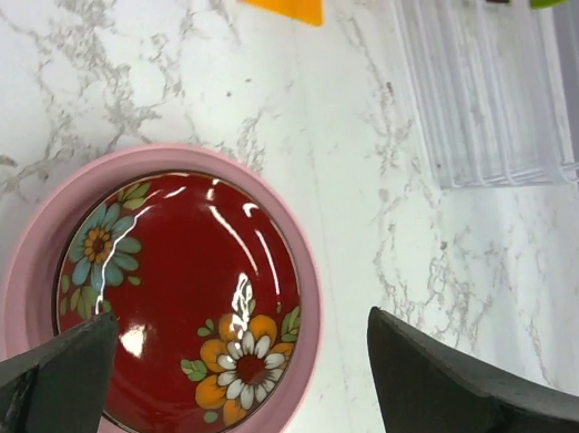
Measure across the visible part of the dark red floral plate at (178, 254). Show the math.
Actual size ≈ 15.3 cm
Edges: (115, 192), (246, 415)
Apparent size = sqrt((246 - 115)^2 + (415 - 192)^2) = 259 px
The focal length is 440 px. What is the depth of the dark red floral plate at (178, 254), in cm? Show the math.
Distance from the camera = focal length * actual size / apparent size = 440 * 15.3 / 259 = 26.0 cm
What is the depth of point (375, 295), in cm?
37.3
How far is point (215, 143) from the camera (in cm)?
29.9
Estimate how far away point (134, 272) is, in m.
0.248
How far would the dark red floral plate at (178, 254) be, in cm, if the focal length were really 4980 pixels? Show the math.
Distance from the camera = focal length * actual size / apparent size = 4980 * 15.3 / 259 = 294.2 cm
